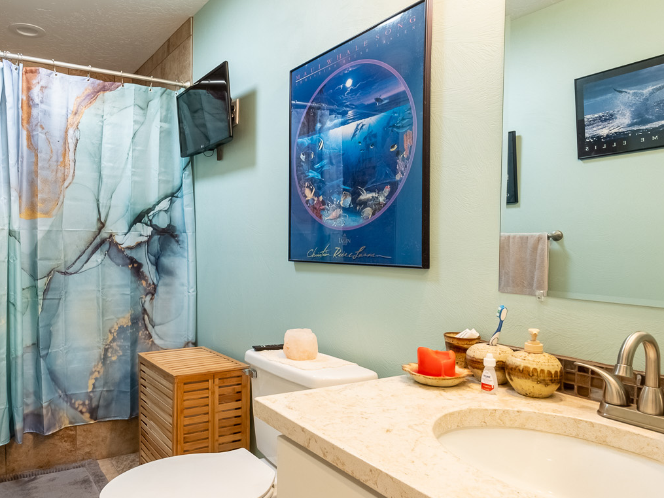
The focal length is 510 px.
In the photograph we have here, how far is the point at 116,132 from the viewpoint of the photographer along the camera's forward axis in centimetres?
244

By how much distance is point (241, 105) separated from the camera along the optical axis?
2.26 m

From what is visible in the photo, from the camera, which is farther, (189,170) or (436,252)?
(189,170)

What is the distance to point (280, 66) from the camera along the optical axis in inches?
78.3

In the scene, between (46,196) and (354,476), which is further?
(46,196)

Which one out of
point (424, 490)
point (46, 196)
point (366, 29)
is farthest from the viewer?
point (46, 196)

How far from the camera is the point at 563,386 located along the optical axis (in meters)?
1.11

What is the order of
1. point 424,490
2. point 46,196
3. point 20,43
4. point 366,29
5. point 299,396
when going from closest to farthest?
point 424,490 → point 299,396 → point 366,29 → point 46,196 → point 20,43

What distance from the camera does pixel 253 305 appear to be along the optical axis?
220 cm

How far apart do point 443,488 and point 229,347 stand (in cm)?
182

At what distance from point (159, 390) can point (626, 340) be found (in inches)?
67.7

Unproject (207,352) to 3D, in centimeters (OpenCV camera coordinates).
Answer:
(-60, 48, 240)

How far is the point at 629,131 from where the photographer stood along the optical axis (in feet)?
3.32

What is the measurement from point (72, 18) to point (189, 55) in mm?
675

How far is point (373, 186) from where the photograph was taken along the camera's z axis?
5.08ft

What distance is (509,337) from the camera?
1214 millimetres

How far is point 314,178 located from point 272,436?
857 millimetres

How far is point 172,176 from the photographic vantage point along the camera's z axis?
8.58 ft

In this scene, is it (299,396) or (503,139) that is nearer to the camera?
(299,396)

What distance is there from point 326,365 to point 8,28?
8.96 ft

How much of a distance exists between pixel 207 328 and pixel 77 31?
74.5 inches

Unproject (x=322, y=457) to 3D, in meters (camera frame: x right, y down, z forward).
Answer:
(-0.02, 0.34, 0.85)

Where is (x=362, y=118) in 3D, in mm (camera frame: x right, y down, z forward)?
(83, -403, 1581)
